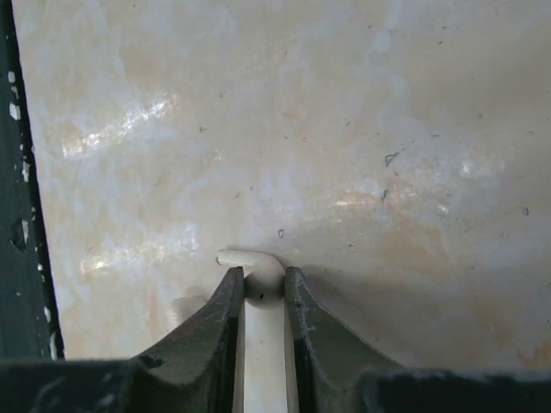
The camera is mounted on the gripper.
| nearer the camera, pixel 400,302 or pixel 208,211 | pixel 400,302 |
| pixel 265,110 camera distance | 15.8cm |
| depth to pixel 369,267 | 14.0cm |
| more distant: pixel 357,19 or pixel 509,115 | pixel 357,19 |
